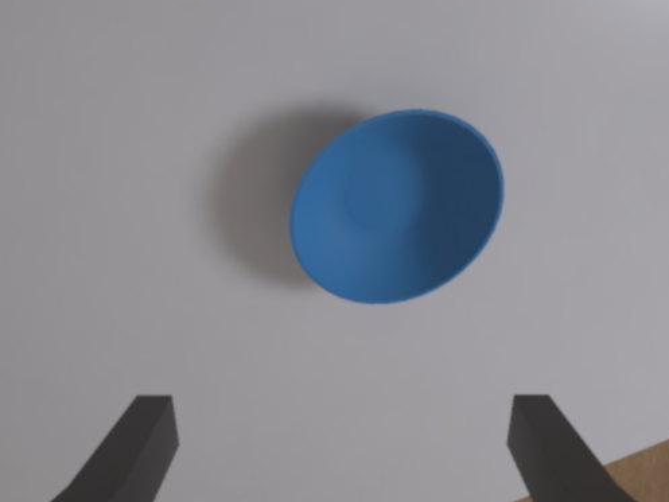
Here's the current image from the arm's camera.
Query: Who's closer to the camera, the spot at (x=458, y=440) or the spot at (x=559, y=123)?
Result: The spot at (x=559, y=123)
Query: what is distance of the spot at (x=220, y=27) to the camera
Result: 267mm
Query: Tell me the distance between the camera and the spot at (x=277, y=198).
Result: 336mm
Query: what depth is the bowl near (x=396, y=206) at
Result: 354mm
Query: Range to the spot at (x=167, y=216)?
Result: 328mm
